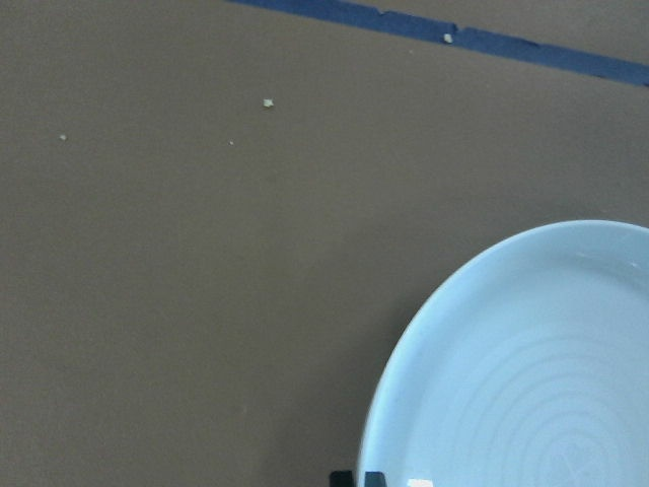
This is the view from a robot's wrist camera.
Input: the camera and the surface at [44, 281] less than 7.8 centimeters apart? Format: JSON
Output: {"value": false}
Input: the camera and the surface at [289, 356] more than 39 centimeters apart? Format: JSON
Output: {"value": false}
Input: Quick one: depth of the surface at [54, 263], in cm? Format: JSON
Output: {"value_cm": 17.1}
